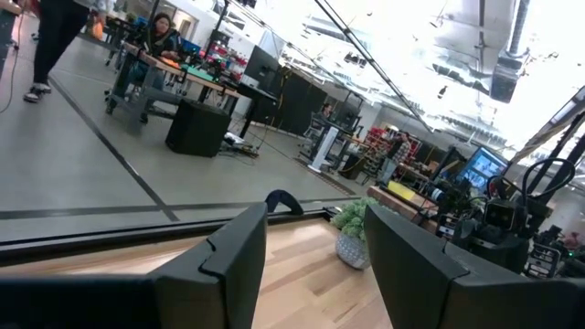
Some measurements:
[INFO] depth to the surface at (390,16): 4.36 meters
[INFO] far object the surface at (154,91) vs the surface at (388,66): The surface at (388,66)
[INFO] the surface at (304,151)/the surface at (395,303) closer to camera: The surface at (395,303)
[INFO] Distance (the surface at (154,91), the surface at (388,66)): 3.61 meters
[INFO] range delta the surface at (462,94) minus the surface at (72,208): 2.88 meters
